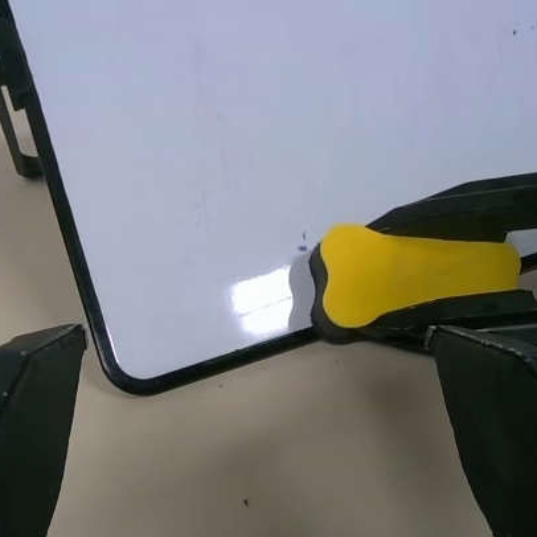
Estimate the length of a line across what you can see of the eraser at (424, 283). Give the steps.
Real span ≈ 6.7 cm
Edges: (315, 283), (517, 283)
Span in the image = 517 - 315 = 202 px
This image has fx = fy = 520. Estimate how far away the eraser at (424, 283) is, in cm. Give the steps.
Depth = focal length × real span / span in the image = 520 × 6.7 / 202 = 17.2 cm
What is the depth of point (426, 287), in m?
0.17
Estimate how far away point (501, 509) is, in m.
0.08
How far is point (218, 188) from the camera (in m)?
0.18
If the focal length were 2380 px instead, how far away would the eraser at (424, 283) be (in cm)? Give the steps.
Depth = focal length × real span / span in the image = 2380 × 6.7 / 202 = 78.9 cm
